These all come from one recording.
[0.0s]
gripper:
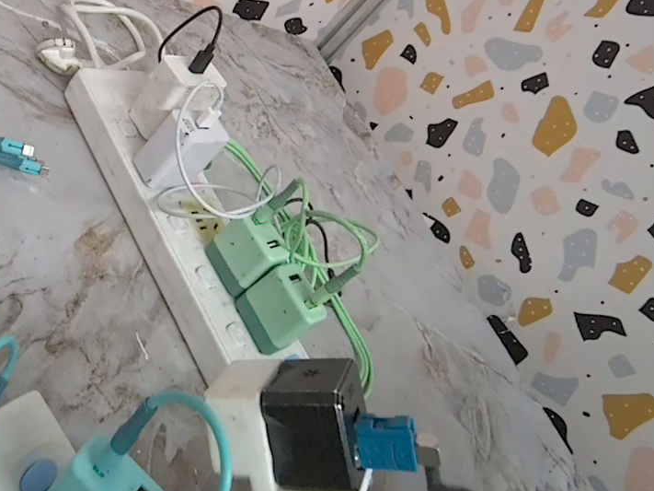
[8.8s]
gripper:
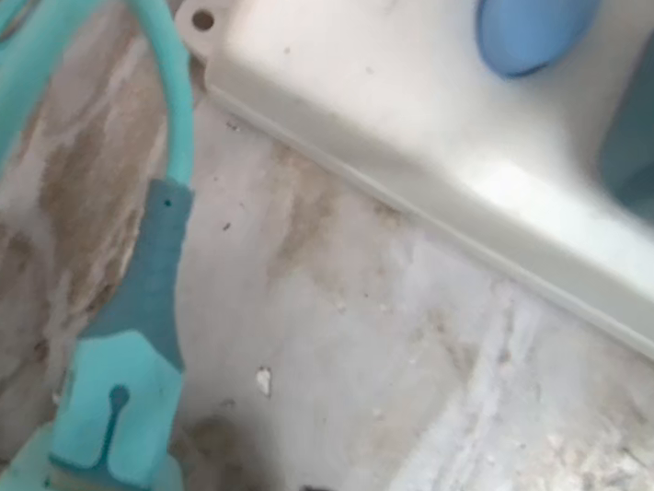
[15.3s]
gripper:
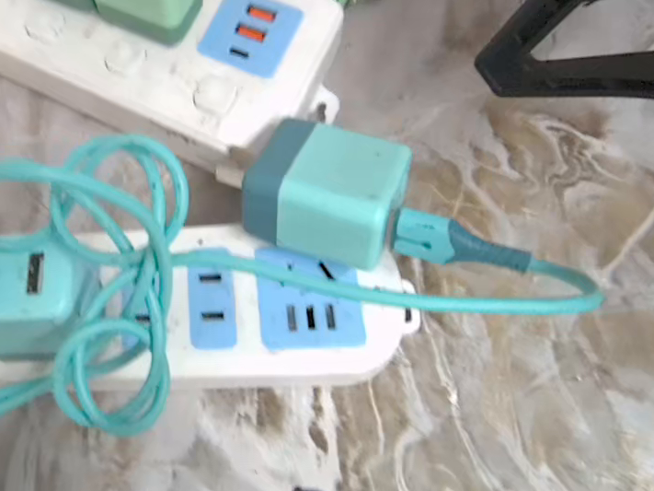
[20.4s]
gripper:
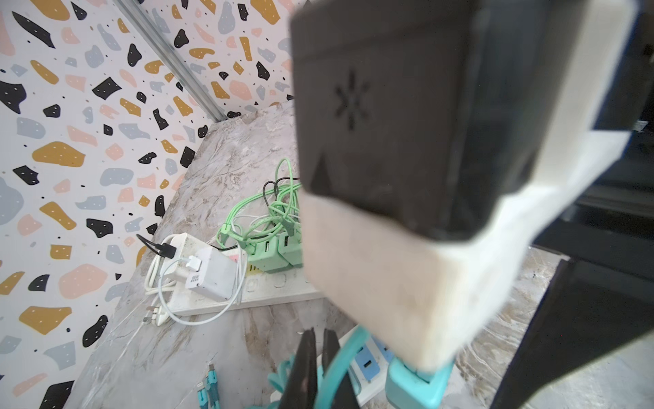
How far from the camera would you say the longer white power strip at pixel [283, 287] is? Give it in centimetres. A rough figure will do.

Around 28 cm.

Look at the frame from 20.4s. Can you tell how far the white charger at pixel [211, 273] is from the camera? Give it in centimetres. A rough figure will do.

Around 28 cm.

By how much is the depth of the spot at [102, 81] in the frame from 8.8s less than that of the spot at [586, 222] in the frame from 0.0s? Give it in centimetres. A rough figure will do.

71 cm.

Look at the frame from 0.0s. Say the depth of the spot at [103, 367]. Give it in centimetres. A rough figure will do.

Around 36 cm.

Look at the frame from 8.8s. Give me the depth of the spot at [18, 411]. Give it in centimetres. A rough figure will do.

Around 10 cm.

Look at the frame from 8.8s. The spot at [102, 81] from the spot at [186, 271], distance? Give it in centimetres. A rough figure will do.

Around 4 cm.

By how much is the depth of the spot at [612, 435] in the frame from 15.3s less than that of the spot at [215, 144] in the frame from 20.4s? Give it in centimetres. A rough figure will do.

34 cm.

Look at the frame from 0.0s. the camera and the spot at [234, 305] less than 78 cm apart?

Yes.

